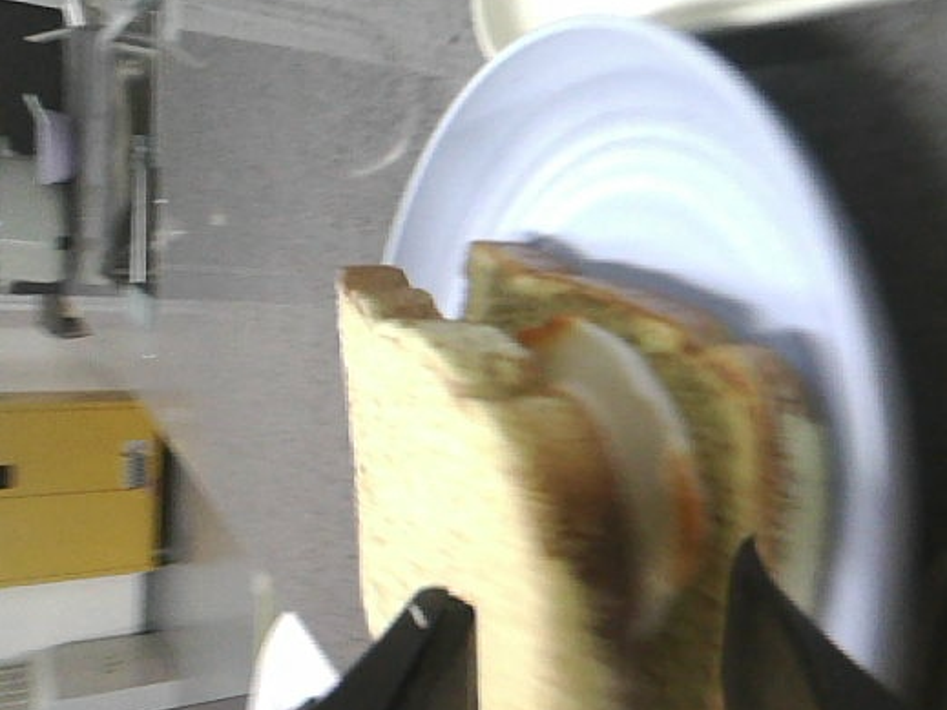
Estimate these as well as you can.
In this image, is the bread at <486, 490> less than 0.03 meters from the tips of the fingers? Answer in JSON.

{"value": false}

